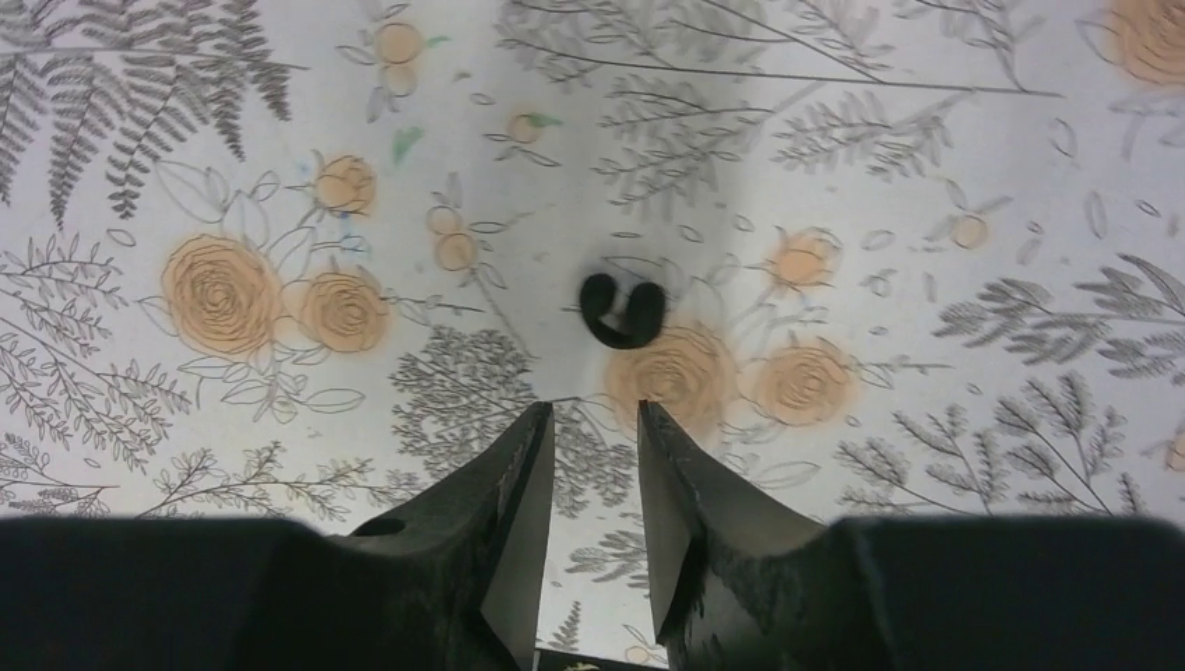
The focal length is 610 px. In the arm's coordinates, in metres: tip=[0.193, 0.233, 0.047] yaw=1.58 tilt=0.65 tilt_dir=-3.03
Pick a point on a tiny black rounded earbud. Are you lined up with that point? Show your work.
Tiny black rounded earbud: pixel (643, 315)
Spot straight below the gripper: (607, 368)
Gap right in the image ≈ 0.011 m
Gap up in the image ≈ 0.018 m
Image right, in the arm's axes = (cos(yaw), sin(yaw)) = (cos(1.58), sin(1.58)) = (-0.009, 1.000)
Image up, in the arm's axes = (-sin(yaw), cos(yaw)) = (-1.000, -0.009)
Move = gap right × image right + gap up × image up = 0.011 × (-0.009, 1.000) + 0.018 × (-1.000, -0.009) = (-0.018, 0.011) m
Goal = tip + move = (0.193, 0.233) + (-0.018, 0.011) = (0.175, 0.244) m
Length of the move = √((-0.018)² + 0.011²) = 0.021 m
Lined up (within 0.02 m)? 0.021 ≥ 0.02, so no
